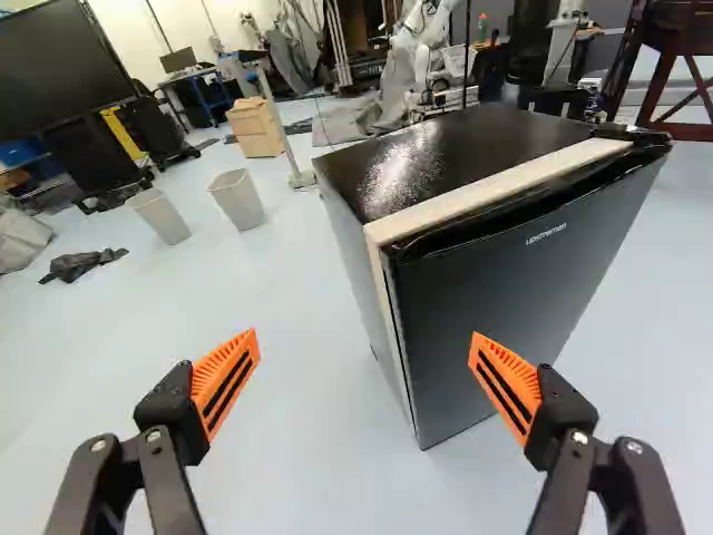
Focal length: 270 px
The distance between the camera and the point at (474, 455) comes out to 0.8 m.
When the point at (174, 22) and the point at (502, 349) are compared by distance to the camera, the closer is the point at (502, 349).
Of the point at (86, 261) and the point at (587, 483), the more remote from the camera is the point at (86, 261).
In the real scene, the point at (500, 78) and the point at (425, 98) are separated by 0.7 m, point to point.
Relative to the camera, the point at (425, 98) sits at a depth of 2.2 m.
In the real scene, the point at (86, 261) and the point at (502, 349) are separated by 3.1 m, point to point.
